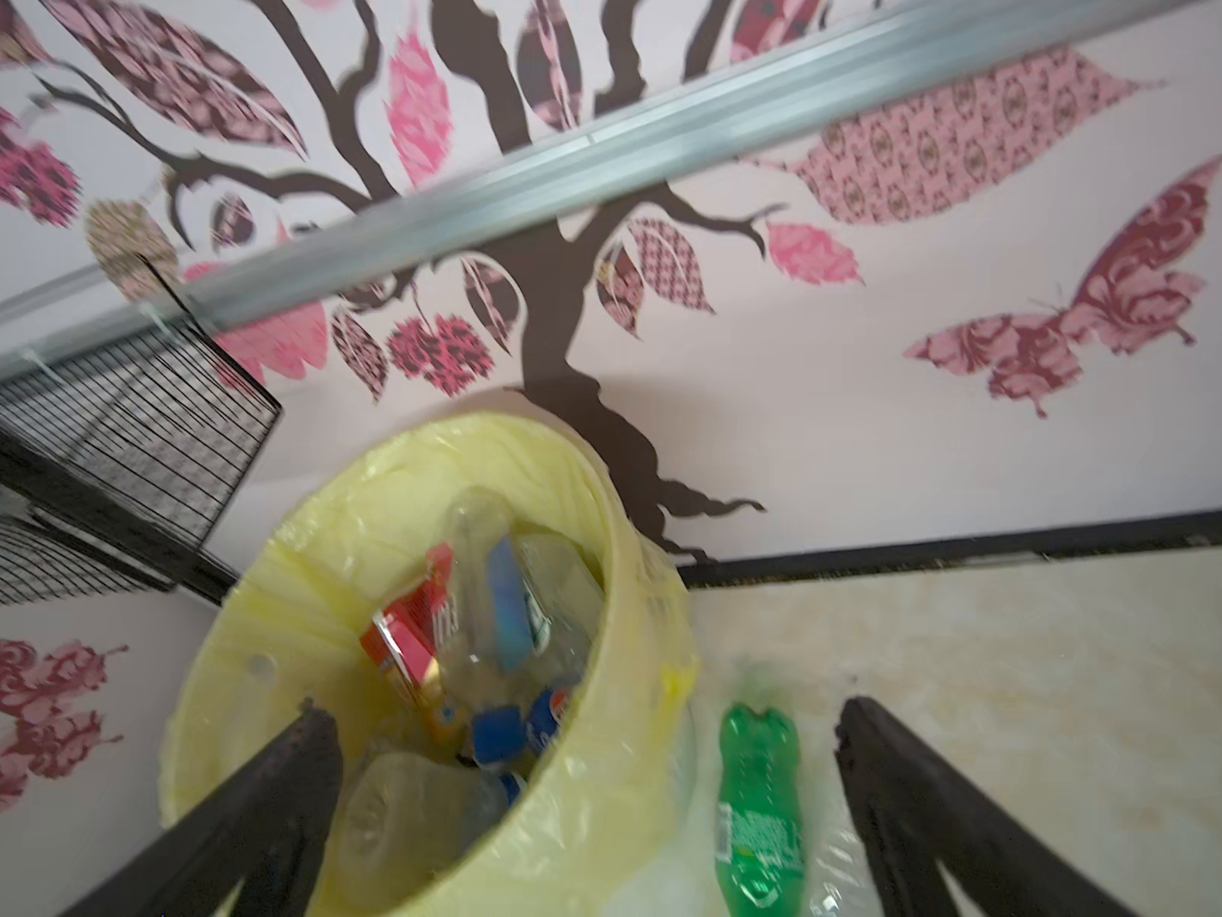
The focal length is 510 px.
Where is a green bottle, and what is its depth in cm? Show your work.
Location: (758, 816)
Edges: (718, 810), (799, 810)
Size in pixels = 799 − 718 = 81 px
Actual size ≈ 5.6 cm
Depth = focal length × actual size / size in pixels = 510 × 5.6 / 81 = 35.3 cm
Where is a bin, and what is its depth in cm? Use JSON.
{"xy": [596, 813], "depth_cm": 20.4}
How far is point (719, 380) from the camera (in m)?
0.422
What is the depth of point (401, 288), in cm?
37.9
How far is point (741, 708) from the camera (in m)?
0.413
